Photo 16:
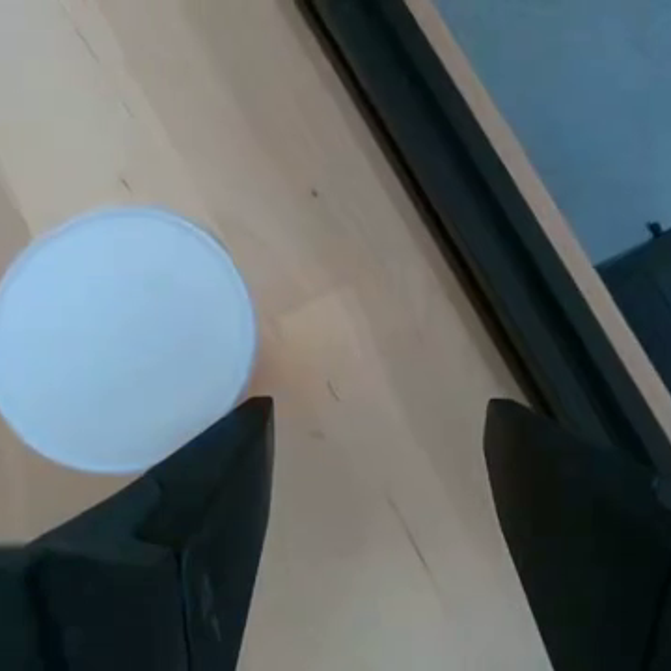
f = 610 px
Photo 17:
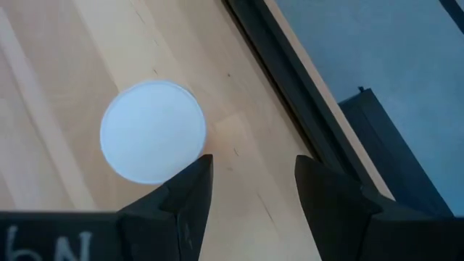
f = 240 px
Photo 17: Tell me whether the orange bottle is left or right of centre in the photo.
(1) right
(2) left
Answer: 2
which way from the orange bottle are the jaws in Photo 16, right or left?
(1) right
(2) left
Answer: 1
